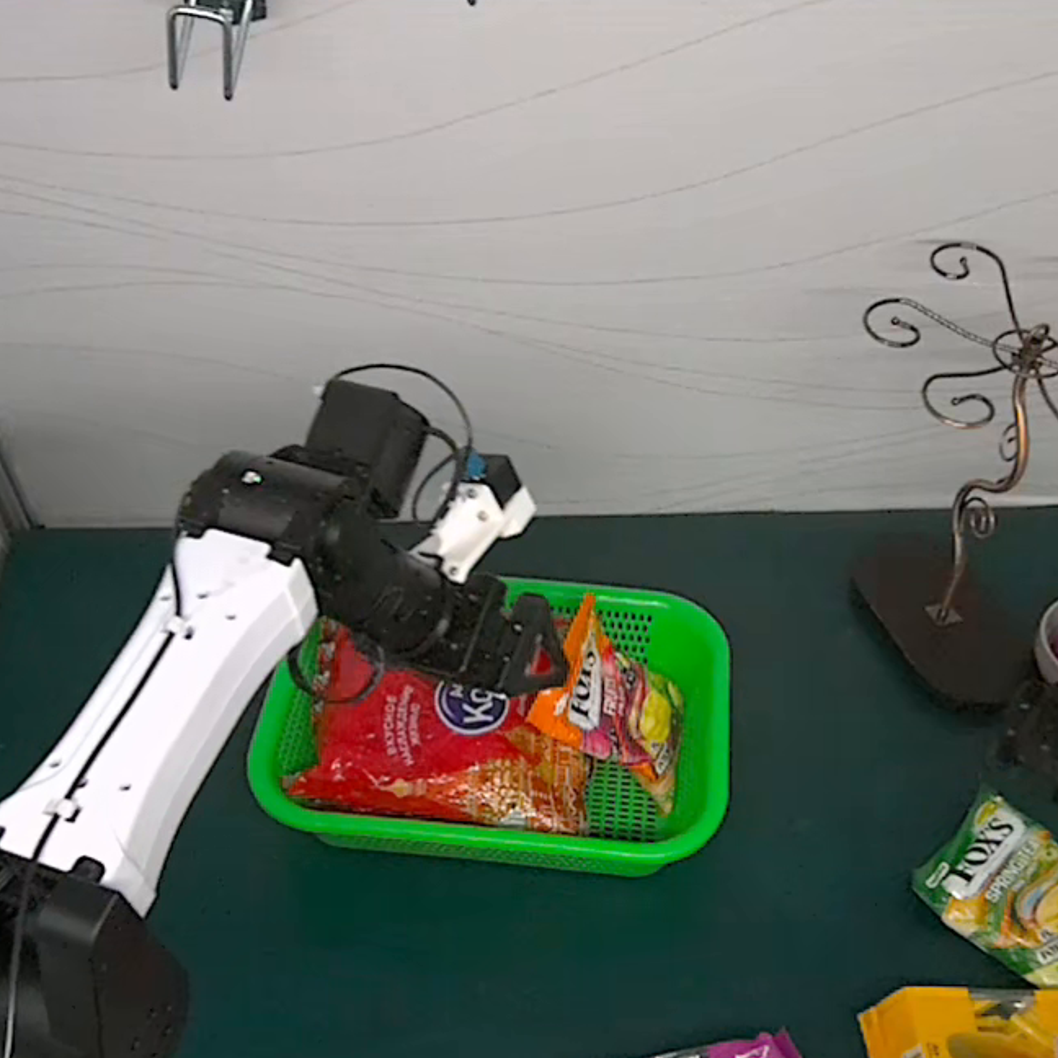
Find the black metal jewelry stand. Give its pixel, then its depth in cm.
(929, 600), 113.3 cm
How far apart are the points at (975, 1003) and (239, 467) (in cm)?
62.5
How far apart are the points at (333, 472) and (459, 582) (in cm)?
11.8
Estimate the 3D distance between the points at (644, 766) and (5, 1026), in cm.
57.6
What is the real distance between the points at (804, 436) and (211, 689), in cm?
82.8
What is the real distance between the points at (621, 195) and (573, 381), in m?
0.192
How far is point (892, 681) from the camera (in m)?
1.132
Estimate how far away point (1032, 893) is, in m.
0.939
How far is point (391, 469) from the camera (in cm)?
67.9
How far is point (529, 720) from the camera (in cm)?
95.3
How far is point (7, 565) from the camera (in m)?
1.232
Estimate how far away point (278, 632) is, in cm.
57.3
